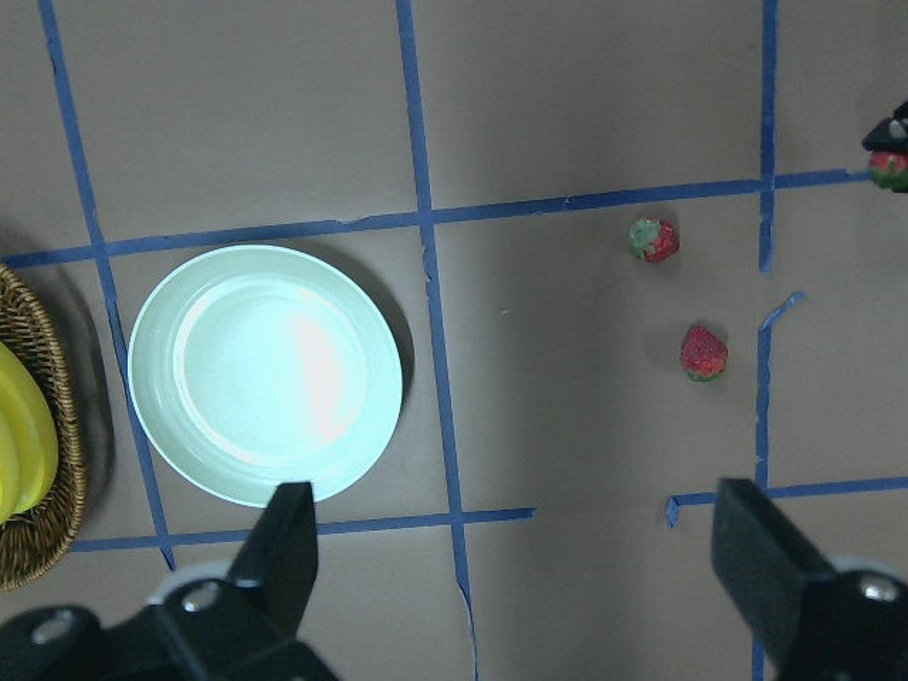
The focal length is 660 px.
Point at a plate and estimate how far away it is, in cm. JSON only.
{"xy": [266, 373], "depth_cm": 49.2}
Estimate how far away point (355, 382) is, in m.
0.490
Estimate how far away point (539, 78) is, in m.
0.446
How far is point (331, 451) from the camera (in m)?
0.502
